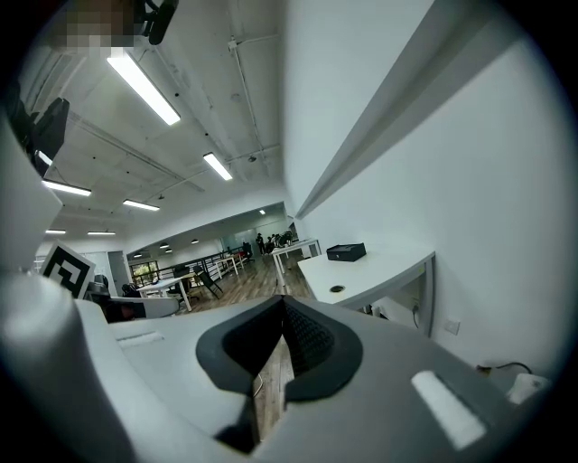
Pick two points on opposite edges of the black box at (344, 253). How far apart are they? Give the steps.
Real size ≈ 27.4 cm
Opposite edges: (327, 254), (365, 252)
Size in the image = √((365 − 327)² + (254 − 252)²) = 38 px
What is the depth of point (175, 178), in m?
3.50
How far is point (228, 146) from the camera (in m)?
2.89
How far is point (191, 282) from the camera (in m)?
3.41
